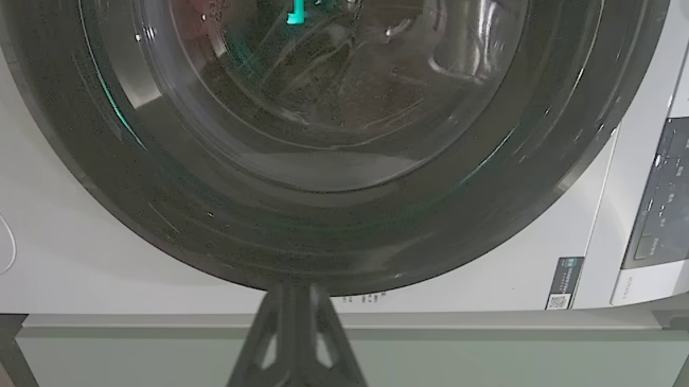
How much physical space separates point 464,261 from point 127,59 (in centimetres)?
32.7

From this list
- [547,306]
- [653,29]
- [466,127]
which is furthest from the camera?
[547,306]

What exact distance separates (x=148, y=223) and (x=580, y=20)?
0.376m

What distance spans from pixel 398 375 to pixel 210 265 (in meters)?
0.257

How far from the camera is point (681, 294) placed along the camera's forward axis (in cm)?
56.1

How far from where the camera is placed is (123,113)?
0.414m

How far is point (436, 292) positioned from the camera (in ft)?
1.685

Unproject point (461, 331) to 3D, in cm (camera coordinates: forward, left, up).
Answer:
(55.3, -12.3, -14.6)

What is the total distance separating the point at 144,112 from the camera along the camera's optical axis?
421 mm

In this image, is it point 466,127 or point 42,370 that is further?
point 42,370

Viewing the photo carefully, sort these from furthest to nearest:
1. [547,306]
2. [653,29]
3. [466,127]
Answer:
[547,306] → [466,127] → [653,29]

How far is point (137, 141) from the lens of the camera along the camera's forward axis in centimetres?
42.3

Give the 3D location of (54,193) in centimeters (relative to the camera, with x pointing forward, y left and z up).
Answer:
(48.2, 27.7, 0.1)

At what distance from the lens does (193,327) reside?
1.901ft

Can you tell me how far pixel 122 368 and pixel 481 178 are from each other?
464 millimetres

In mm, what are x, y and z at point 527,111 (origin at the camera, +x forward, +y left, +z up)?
(435, -145, 65)

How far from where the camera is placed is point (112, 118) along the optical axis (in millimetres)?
414

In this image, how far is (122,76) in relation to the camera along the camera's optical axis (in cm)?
40.7

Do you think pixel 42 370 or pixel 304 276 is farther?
pixel 42 370

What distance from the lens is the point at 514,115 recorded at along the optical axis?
17.30 inches

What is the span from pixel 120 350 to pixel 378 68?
429 mm

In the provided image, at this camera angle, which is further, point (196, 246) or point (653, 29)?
point (196, 246)

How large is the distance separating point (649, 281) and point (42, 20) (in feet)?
1.952
